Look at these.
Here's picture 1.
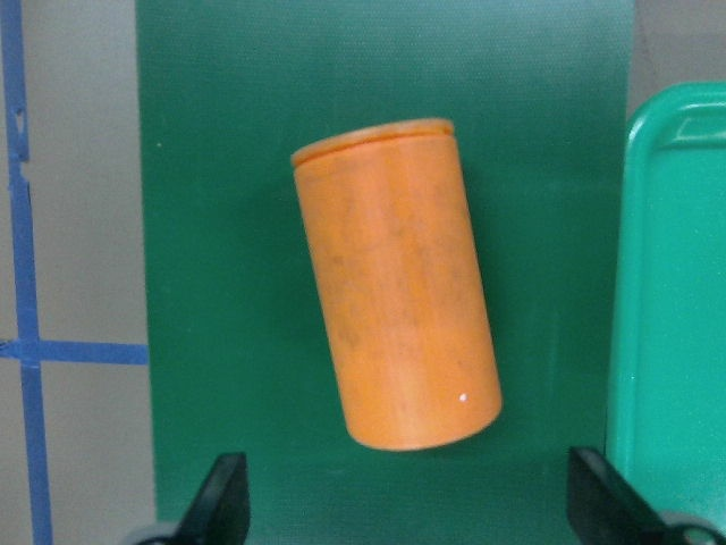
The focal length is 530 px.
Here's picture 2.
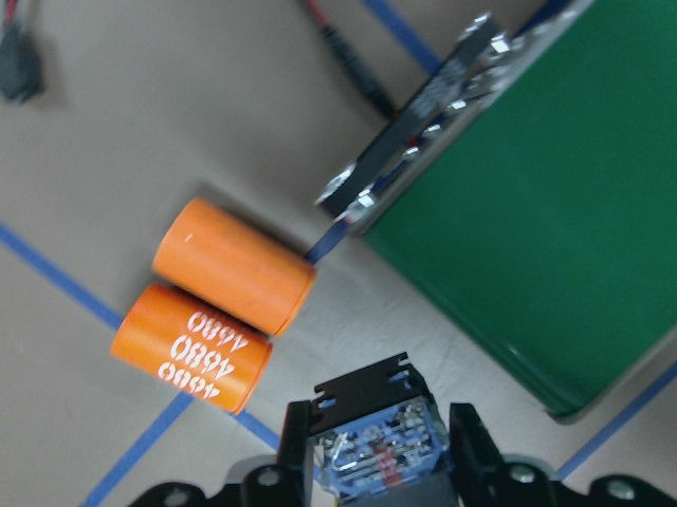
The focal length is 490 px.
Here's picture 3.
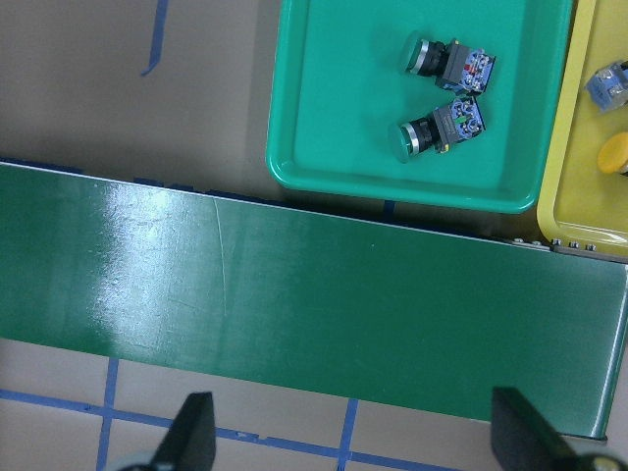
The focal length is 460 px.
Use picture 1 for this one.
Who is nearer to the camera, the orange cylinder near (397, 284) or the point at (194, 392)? The orange cylinder near (397, 284).
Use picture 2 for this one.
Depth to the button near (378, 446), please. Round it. 0.13 m.
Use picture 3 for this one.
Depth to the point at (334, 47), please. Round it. 0.43 m.
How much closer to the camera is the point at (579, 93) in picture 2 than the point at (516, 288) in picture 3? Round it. 0.15 m.
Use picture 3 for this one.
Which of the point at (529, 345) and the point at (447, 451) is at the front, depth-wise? The point at (529, 345).
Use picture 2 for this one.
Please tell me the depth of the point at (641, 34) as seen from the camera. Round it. 0.22 m.
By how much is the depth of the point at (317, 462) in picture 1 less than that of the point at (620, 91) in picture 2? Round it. 0.04 m.
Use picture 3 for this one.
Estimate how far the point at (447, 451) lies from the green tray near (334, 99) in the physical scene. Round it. 0.37 m.
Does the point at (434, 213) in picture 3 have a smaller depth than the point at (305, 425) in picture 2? No.
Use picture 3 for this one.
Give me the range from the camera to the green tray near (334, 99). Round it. 0.43 m.
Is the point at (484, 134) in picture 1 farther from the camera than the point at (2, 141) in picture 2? No.
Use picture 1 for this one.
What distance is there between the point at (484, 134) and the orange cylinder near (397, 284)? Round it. 0.06 m.
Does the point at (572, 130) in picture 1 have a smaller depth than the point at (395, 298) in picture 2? Yes.
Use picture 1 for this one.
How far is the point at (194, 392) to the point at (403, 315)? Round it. 0.09 m.
